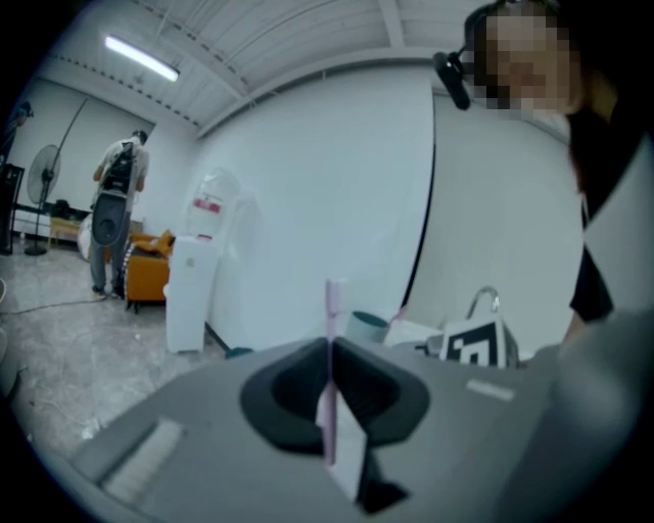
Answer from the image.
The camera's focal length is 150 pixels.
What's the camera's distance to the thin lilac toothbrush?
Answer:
10.4cm.
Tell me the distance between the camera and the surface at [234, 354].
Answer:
78.8cm.
